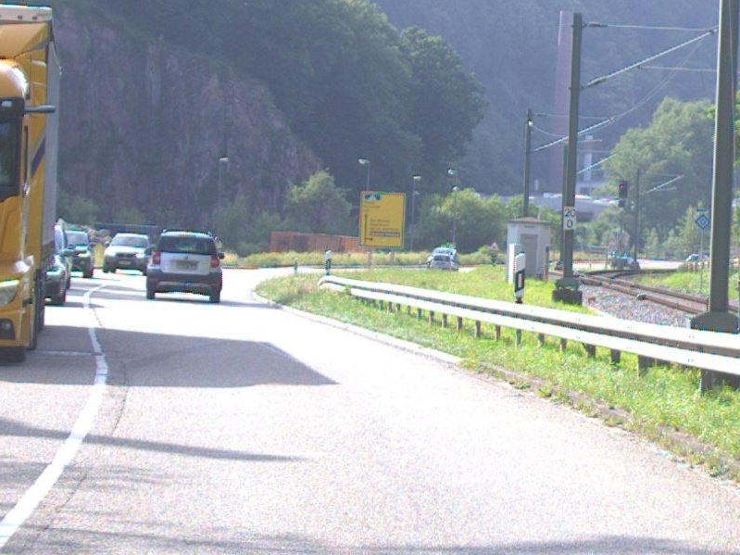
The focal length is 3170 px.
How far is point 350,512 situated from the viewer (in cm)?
1746

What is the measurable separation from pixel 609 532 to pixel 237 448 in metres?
6.04

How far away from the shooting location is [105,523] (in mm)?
16591

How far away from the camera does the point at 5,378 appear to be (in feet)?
101

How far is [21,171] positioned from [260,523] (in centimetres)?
1947

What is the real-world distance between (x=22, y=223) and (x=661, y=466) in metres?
15.7

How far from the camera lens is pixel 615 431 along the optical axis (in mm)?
25024

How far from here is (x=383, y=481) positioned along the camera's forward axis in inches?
768

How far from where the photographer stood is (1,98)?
1416 inches

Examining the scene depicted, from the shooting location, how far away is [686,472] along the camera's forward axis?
20614 mm

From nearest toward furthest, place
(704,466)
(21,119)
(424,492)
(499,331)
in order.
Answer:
(424,492) → (704,466) → (21,119) → (499,331)

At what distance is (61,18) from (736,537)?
76.2ft

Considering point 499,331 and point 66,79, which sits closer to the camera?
point 66,79

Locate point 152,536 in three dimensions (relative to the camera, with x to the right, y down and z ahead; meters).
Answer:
(-1.09, 1.29, 16.01)

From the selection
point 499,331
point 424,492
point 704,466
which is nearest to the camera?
point 424,492

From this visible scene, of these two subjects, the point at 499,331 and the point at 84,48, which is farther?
the point at 499,331

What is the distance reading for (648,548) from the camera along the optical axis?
15712 millimetres

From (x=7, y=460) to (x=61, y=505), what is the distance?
127 inches

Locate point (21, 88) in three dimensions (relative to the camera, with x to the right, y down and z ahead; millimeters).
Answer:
(-3920, -2117, 36004)

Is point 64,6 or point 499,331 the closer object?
point 64,6

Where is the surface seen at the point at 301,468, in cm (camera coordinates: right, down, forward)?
(-44, 122, 2048)

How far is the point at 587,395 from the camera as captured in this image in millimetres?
29754

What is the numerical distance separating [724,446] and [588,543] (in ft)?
19.9
